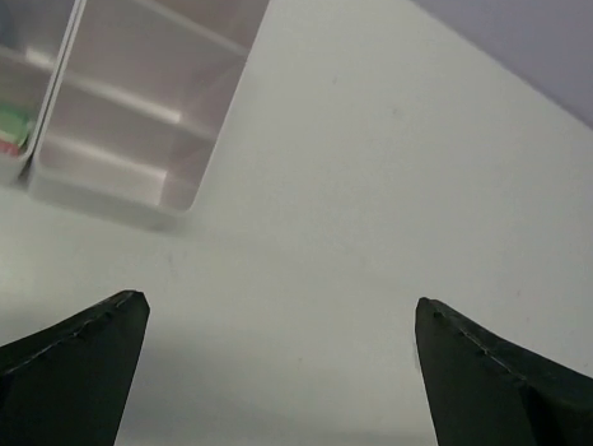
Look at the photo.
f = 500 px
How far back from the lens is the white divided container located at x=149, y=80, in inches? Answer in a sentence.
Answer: I'd estimate 13.5 inches.
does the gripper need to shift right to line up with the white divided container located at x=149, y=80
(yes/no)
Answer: No
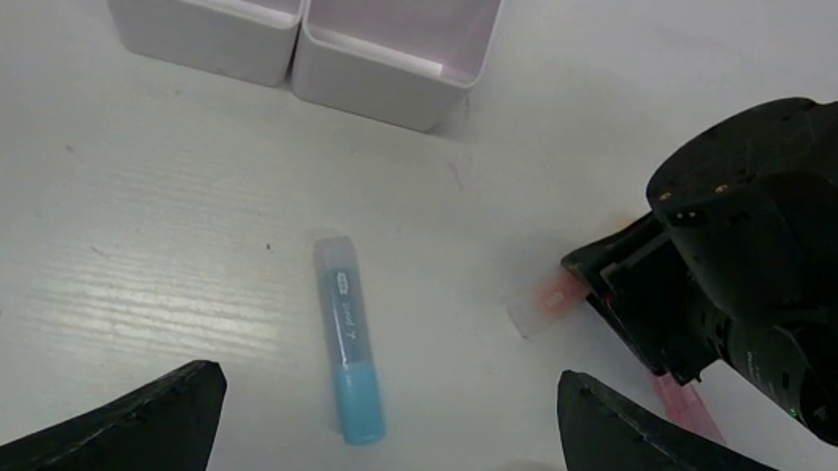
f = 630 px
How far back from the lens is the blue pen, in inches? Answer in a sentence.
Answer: I'd estimate 13.7 inches.
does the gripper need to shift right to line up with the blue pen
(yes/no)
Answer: No
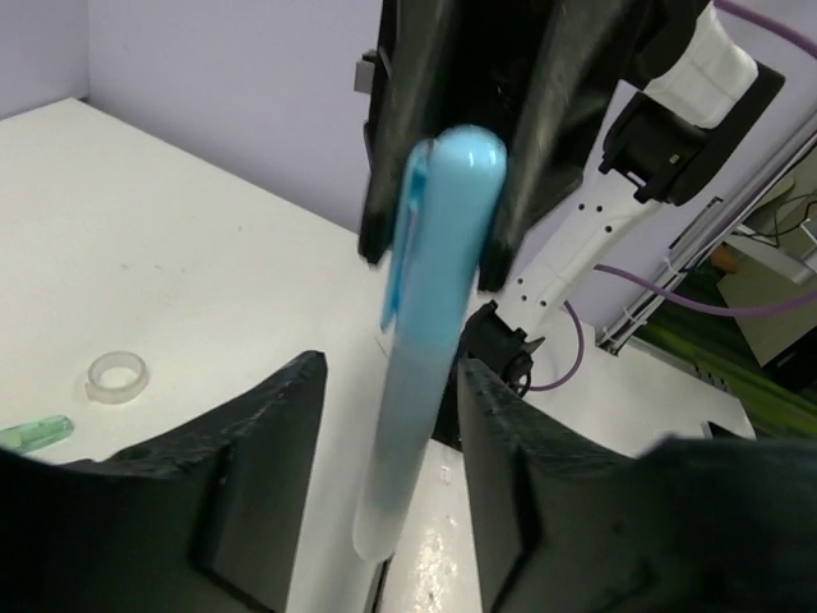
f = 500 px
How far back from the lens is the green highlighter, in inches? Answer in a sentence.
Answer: I'd estimate 16.6 inches.
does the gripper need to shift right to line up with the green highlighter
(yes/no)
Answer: No
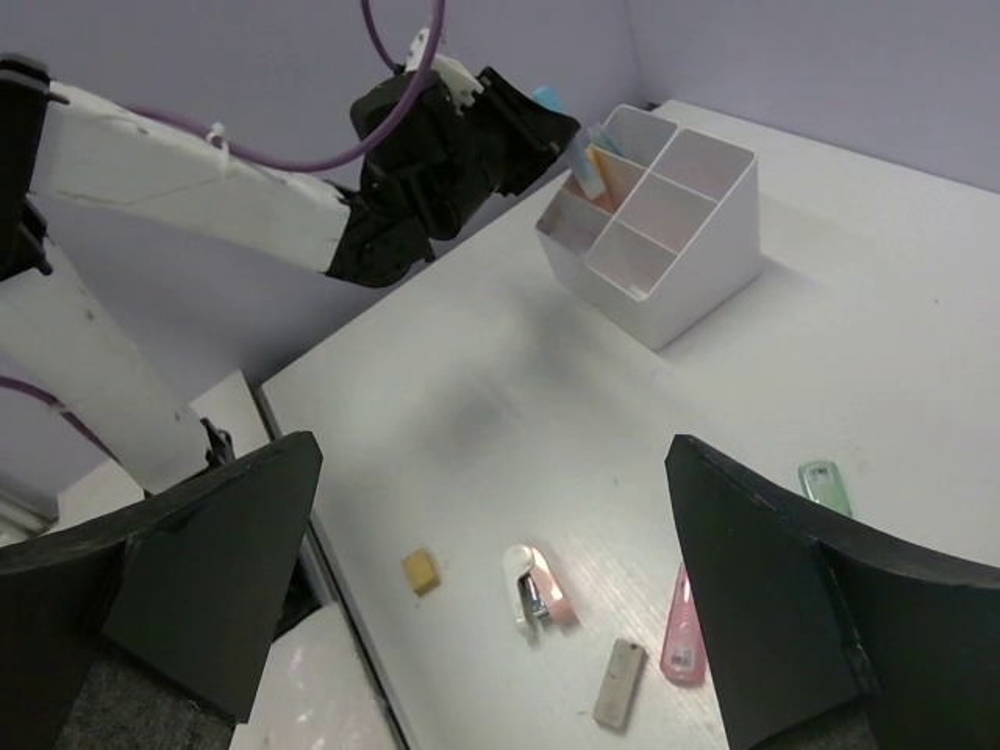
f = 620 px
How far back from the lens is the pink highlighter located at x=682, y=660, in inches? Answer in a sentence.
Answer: I'd estimate 16.0 inches.
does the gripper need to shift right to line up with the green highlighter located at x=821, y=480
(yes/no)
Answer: Yes
